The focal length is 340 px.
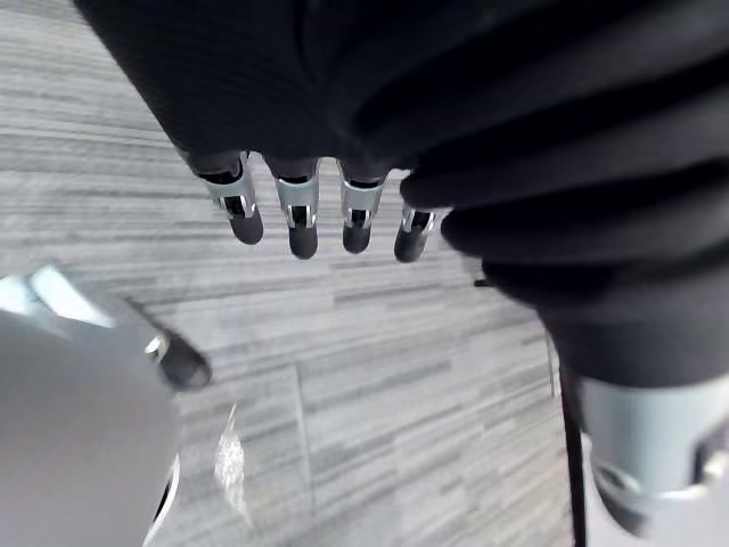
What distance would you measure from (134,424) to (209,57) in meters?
0.146

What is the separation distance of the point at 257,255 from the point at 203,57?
607mm

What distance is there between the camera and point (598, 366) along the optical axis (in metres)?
0.097

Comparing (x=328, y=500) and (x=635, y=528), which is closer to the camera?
(x=635, y=528)

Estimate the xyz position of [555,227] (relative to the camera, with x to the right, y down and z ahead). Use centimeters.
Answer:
(3.7, -1.2, 6.9)

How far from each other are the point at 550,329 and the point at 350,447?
0.735 m

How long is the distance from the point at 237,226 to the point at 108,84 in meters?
0.583

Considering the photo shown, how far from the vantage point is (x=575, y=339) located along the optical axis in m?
0.094

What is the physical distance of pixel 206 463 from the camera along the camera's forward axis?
0.587 m

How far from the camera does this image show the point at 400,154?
0.250 ft

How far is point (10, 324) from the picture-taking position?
0.124 metres

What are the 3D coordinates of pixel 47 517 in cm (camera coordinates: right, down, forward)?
(-10.6, 7.6, 11.0)

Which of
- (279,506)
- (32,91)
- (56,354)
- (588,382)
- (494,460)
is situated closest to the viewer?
(588,382)

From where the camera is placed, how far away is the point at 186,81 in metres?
0.072

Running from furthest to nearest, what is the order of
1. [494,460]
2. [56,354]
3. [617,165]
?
[494,460], [56,354], [617,165]

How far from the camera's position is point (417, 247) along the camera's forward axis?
19.6 cm

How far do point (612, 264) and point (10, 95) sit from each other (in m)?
0.724

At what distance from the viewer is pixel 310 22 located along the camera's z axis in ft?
0.187

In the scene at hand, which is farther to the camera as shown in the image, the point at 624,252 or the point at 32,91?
the point at 32,91

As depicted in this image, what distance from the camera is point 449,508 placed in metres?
0.912

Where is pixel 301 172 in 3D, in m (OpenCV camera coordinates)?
(-0.026, -0.041, 0.127)

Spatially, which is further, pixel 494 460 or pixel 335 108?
pixel 494 460

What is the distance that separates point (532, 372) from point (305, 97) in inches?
49.52
